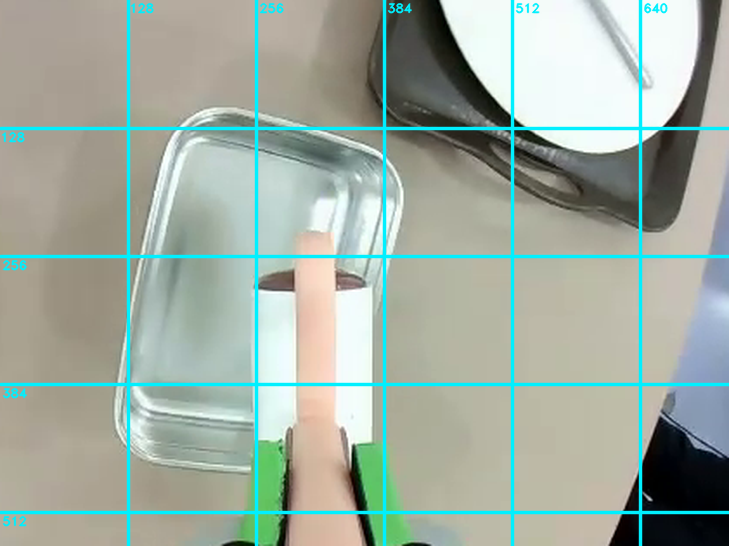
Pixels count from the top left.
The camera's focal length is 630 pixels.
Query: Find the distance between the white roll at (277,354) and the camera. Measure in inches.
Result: Somewhere near 7.4 inches.
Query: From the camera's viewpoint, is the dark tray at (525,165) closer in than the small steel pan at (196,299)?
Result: No
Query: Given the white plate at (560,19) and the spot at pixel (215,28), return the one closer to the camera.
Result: Looks like the spot at pixel (215,28).
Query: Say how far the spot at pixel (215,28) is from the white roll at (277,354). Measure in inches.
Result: That's roughly 8.8 inches.
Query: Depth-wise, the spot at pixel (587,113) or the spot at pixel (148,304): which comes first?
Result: I'd say the spot at pixel (148,304).
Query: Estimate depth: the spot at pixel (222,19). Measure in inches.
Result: Around 13.0 inches.
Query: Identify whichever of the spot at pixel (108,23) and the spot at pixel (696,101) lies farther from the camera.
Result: It would be the spot at pixel (696,101).
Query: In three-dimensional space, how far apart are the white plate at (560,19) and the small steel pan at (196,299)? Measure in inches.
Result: Close to 12.1 inches.
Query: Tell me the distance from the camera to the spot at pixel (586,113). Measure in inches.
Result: I'd say 16.4 inches.
